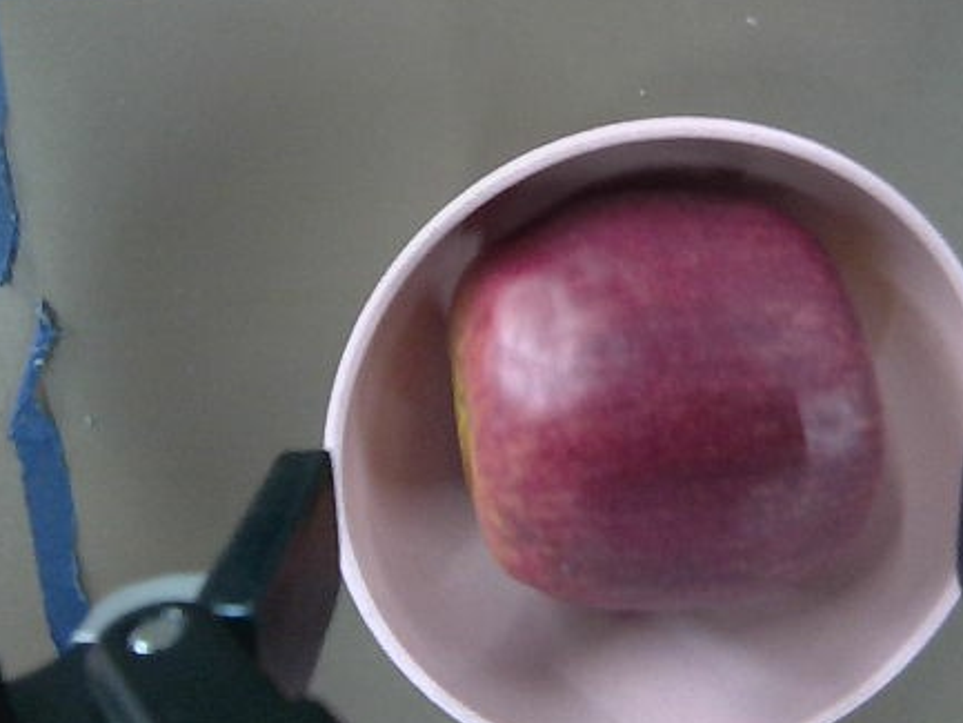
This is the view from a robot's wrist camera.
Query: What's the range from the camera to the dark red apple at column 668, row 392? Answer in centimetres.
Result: 16.0
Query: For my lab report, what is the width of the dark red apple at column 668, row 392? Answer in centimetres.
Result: 6.7
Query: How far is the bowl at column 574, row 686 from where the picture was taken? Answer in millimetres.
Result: 201
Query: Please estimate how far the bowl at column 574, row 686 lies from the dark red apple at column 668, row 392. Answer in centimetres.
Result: 7.7
